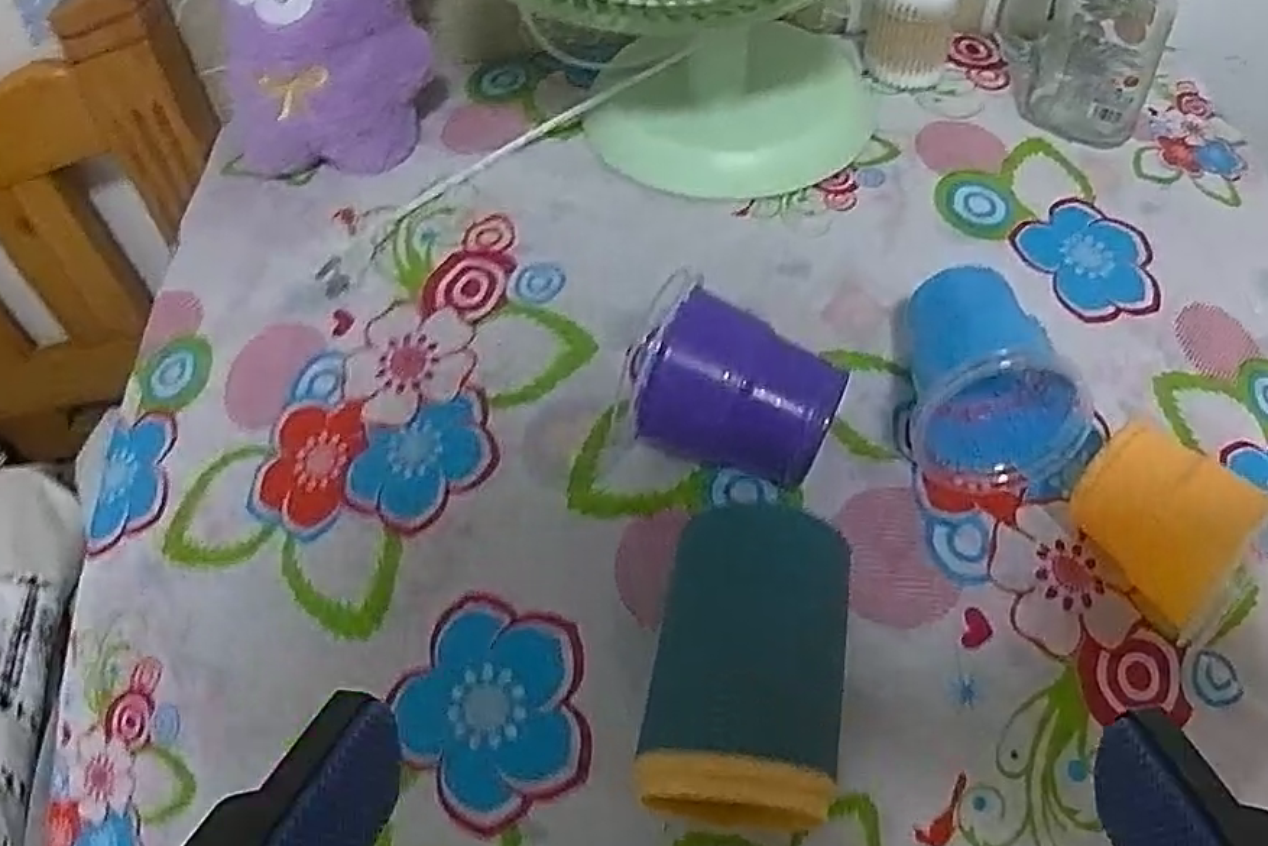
Q1. Viewing this image upside down (turned, not mirrored), which side of the purple plush is the purple cup on, left or right?
a) right
b) left
A1. b

Q2. To centre the purple plush in the next shot, should the wrist yaw left or right?
a) right
b) left
A2. b

